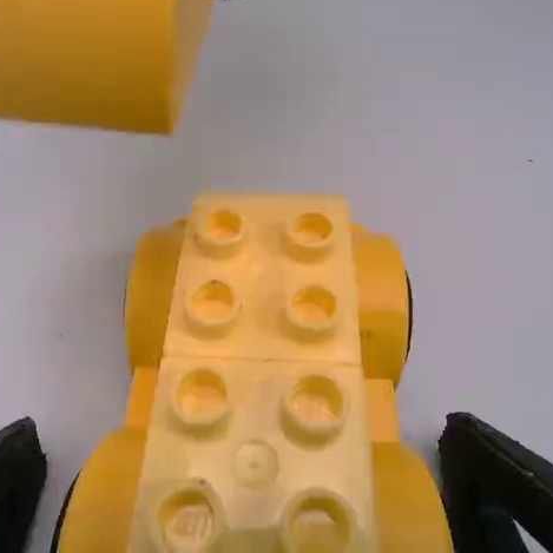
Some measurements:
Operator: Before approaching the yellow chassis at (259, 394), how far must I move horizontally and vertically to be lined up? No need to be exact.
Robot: Just 0 cm right and 3 cm up.
